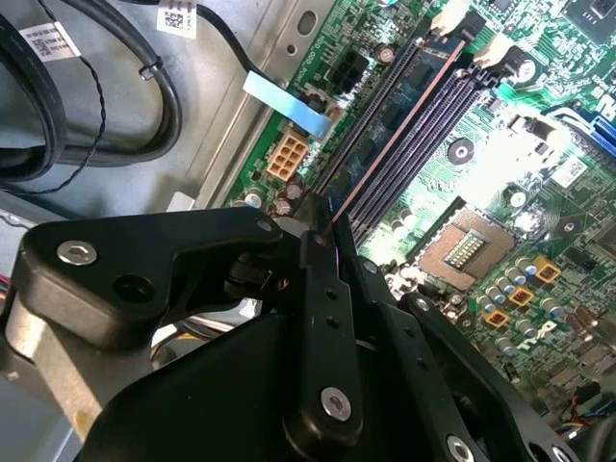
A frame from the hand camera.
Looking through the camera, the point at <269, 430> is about 61 mm away.
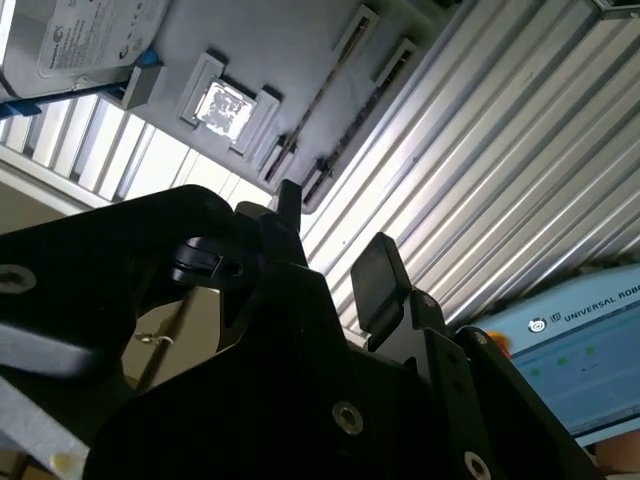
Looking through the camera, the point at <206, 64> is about 285 mm away.
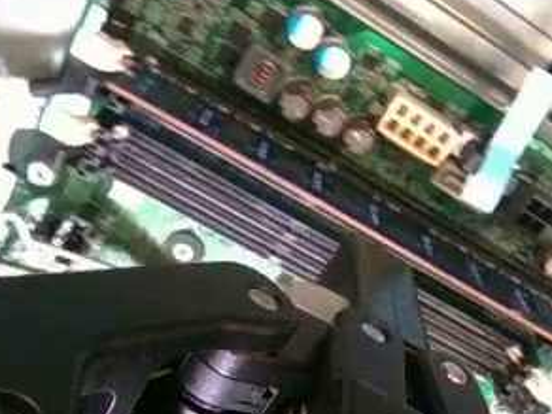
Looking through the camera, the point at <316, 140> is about 197 mm away.
